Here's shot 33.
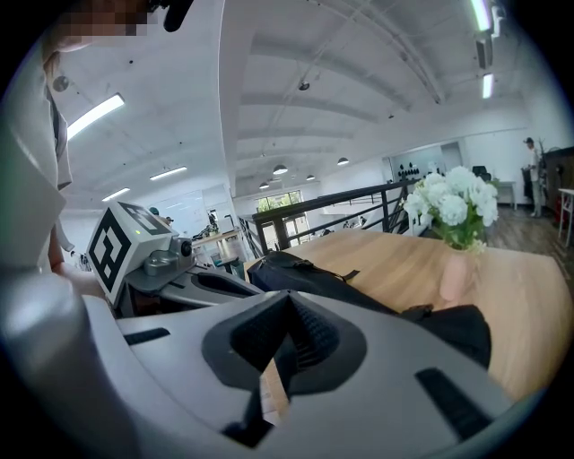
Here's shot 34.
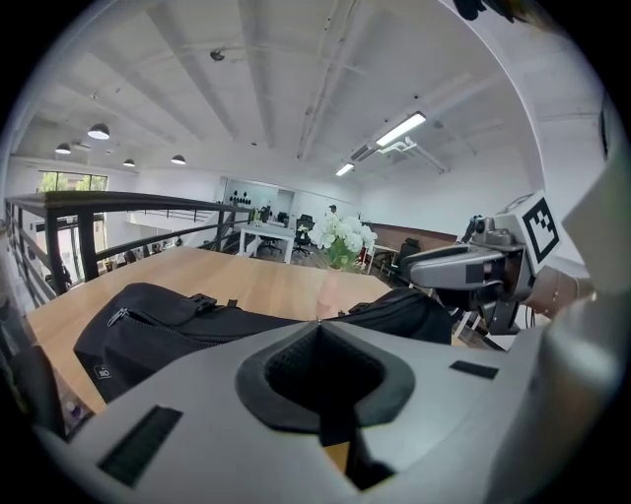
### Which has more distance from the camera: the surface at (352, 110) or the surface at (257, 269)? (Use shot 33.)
the surface at (352, 110)

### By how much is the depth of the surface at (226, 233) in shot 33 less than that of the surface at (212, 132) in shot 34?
1.17 meters

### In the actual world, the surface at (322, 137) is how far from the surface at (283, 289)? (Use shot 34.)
roughly 4.42 meters

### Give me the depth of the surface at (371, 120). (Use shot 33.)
roughly 3.72 meters

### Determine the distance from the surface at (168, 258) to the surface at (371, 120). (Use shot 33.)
roughly 6.15 meters

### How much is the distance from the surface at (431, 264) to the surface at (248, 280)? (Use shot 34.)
roughly 0.55 meters

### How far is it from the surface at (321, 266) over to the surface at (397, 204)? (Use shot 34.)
roughly 2.62 meters

